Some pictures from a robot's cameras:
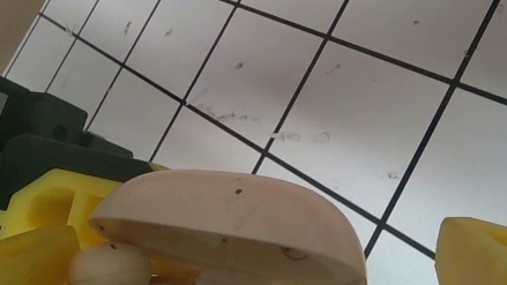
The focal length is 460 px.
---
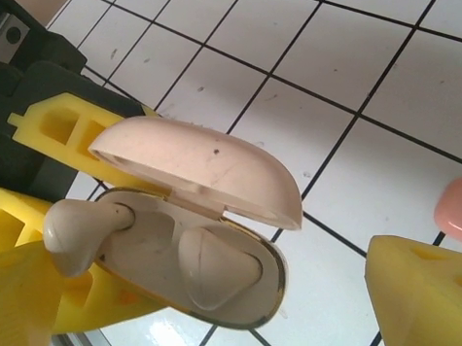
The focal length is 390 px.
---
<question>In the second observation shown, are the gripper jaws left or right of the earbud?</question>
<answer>Right</answer>
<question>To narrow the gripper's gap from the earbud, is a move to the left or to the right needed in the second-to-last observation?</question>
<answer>Left</answer>
